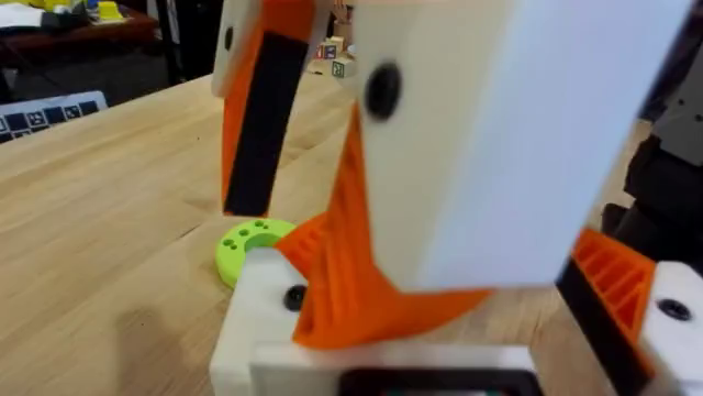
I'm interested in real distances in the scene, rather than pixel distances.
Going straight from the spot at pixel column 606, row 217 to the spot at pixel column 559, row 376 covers 252 mm.
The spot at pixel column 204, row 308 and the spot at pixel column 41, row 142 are 379 mm apart.
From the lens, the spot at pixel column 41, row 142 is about 527 mm away.
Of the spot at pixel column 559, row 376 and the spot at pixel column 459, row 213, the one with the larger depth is the spot at pixel column 559, row 376.
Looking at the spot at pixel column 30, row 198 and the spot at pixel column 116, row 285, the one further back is the spot at pixel column 30, row 198.
